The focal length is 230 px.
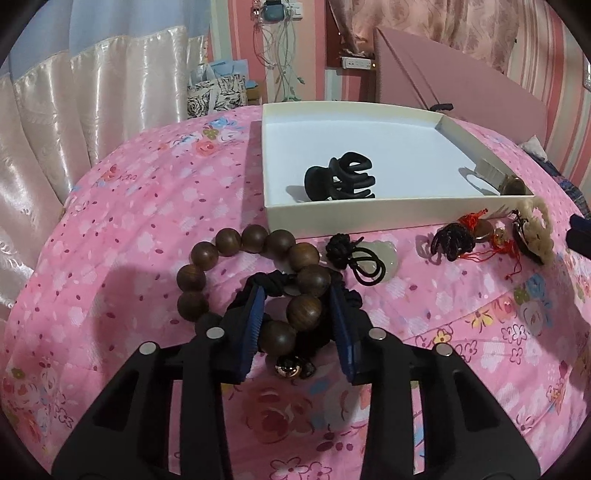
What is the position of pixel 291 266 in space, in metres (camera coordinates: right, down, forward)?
(-0.001, 0.018, 0.135)

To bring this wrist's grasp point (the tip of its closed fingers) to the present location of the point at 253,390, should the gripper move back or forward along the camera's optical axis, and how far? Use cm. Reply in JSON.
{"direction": "back", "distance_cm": 3.4}

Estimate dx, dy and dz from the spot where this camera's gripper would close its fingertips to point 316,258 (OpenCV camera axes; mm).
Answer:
(14, -21, 5)

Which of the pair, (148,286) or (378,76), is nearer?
(148,286)

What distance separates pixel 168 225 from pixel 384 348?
0.575 feet

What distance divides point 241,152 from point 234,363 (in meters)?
0.239

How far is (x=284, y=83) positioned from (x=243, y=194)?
99.0 cm

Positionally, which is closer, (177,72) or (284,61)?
(177,72)

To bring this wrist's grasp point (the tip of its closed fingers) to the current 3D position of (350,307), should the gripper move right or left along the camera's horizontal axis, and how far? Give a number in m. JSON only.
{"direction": "right", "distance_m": 0.023}

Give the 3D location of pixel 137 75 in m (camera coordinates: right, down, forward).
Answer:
(-0.356, -0.365, 0.325)

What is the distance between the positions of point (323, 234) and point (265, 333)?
0.091 m

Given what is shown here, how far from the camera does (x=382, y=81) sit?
81.8 cm

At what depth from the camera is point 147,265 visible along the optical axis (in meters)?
0.143

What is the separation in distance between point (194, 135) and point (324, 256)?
0.235m

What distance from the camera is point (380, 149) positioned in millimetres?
258

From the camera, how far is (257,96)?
0.753 m

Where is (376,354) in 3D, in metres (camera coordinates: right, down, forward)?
(0.027, 0.038, 0.063)

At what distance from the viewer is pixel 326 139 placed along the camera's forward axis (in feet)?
0.897

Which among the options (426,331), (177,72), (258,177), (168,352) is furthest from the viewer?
(177,72)

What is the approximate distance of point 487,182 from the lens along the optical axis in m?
0.221

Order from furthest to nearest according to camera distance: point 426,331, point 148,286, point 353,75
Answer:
1. point 353,75
2. point 148,286
3. point 426,331

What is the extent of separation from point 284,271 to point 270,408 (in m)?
0.084

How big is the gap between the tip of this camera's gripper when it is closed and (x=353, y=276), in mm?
41

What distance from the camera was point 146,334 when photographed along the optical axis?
0.111 meters

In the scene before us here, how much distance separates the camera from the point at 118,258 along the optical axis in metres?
0.140

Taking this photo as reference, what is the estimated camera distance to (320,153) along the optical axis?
0.811ft

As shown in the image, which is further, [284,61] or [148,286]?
[284,61]
